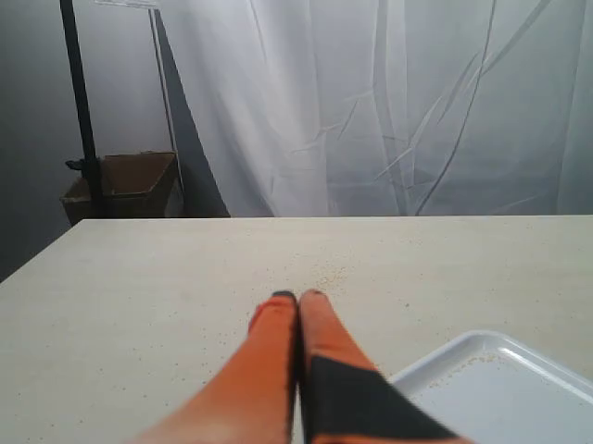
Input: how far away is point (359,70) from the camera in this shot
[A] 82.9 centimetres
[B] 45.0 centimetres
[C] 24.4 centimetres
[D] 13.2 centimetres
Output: A
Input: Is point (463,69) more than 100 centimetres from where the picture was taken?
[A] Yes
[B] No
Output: B
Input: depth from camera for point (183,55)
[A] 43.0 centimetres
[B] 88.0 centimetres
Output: B
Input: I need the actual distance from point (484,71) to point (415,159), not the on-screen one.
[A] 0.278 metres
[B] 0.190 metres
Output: B
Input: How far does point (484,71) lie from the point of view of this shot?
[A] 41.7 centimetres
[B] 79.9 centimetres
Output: B
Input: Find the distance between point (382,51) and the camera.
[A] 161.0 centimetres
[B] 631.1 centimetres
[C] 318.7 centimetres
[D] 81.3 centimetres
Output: D
